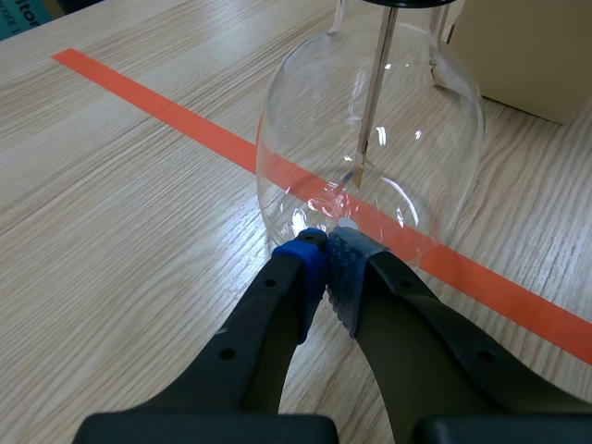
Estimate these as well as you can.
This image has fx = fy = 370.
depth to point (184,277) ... 177 mm.
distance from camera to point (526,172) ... 220 mm.
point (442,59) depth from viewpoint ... 118 mm.
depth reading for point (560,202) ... 206 mm.
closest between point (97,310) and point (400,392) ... Point (400,392).
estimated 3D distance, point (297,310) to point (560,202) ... 187 mm.
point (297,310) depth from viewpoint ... 102 mm.
